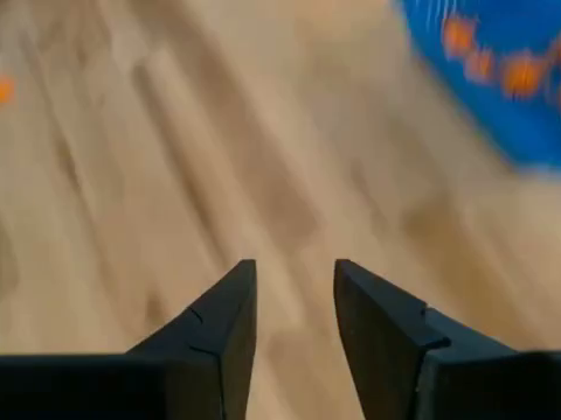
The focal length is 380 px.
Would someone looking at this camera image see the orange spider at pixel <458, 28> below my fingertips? no
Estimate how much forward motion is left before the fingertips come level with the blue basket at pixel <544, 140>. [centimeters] 10.9 centimeters
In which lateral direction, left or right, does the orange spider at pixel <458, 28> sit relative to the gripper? right
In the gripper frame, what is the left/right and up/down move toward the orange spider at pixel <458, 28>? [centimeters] right 12.7 centimeters, then up 8.2 centimeters
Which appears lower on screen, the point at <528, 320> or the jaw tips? the point at <528, 320>
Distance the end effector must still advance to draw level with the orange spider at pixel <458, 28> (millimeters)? 200 millimeters
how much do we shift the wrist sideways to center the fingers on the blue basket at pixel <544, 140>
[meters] right 0.141 meters
